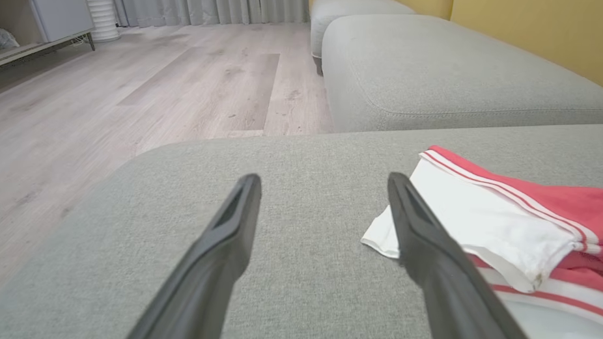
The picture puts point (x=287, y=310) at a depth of 210 millimetres.
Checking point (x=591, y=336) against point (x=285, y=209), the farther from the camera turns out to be point (x=285, y=209).
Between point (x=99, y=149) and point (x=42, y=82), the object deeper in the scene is point (x=42, y=82).
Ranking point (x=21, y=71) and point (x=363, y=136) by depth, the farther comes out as point (x=21, y=71).
